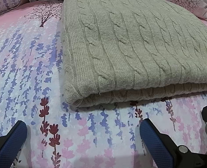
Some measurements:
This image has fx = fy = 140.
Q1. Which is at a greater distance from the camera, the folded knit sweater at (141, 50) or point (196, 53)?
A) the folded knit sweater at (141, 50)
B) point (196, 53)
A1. B) point (196, 53)

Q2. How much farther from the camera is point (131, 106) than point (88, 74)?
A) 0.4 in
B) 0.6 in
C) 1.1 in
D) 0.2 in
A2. C) 1.1 in

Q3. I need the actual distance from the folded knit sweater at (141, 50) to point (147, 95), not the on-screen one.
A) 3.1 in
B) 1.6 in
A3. B) 1.6 in

